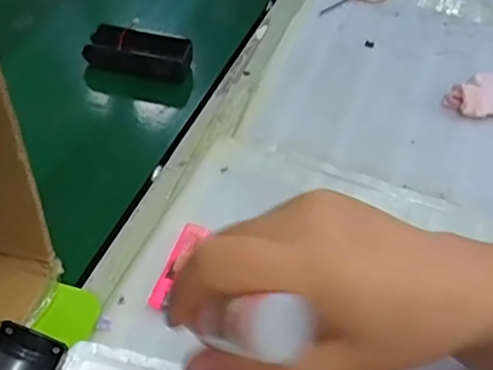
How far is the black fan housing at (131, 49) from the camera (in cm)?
61.5
